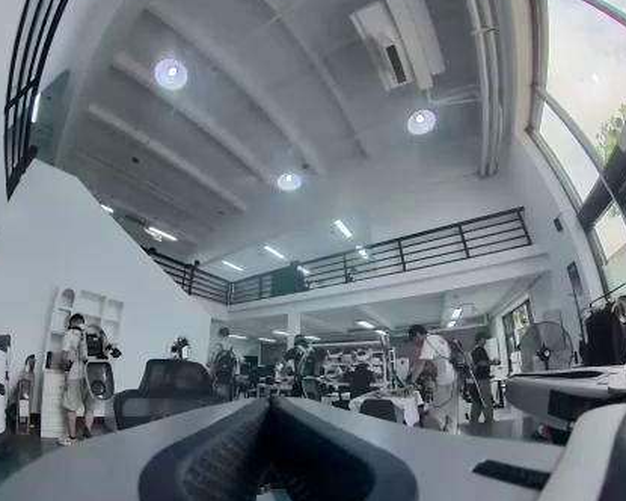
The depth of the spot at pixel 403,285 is 464 cm.
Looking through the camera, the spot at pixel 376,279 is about 484 cm away.
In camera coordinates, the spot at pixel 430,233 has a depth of 499 cm.
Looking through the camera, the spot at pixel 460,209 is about 503 cm away.
